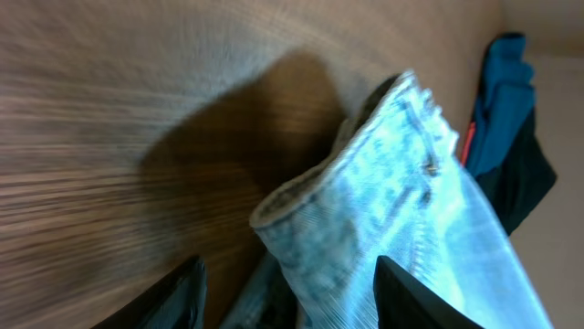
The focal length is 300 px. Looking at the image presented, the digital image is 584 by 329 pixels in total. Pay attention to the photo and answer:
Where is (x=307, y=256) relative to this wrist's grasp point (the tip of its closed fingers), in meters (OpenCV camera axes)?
(0.006, -0.001, 0.011)

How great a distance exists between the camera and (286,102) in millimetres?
148

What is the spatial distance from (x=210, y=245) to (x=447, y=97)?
33.6cm

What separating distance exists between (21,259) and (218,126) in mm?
73

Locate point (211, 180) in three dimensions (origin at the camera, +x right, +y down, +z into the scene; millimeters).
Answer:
(-34, 6, 124)

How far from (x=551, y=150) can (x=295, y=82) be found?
68.8cm

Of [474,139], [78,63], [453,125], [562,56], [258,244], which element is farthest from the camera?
[562,56]

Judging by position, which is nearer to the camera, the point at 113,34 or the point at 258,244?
the point at 113,34

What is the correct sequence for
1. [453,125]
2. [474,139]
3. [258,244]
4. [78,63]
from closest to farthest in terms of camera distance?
1. [78,63]
2. [258,244]
3. [453,125]
4. [474,139]

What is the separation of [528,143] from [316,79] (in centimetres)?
57.2

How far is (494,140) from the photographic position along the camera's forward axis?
0.478 m

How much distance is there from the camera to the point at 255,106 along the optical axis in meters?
0.133

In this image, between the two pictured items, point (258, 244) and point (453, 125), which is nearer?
point (258, 244)

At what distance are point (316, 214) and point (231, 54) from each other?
0.231 feet

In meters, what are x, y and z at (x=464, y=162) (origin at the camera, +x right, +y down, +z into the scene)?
(0.285, -0.005, 0.487)

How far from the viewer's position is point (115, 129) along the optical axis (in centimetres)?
9.2

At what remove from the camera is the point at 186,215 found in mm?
119

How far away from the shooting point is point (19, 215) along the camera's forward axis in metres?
0.079

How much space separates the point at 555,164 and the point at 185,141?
747 mm

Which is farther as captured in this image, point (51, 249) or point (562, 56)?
point (562, 56)

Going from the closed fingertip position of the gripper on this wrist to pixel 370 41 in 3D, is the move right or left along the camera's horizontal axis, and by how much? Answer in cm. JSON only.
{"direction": "right", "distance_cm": 5.2}

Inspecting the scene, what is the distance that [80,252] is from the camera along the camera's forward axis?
0.093 m

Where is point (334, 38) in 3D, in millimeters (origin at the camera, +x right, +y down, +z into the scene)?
(24, -70, 164)

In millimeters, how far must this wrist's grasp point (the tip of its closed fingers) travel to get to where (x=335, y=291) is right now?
29

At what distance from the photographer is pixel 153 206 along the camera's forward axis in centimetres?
10.8

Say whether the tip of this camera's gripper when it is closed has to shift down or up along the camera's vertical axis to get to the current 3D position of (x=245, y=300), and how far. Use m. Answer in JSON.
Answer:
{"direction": "down", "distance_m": 0.033}

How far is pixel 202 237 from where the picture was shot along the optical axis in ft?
0.417
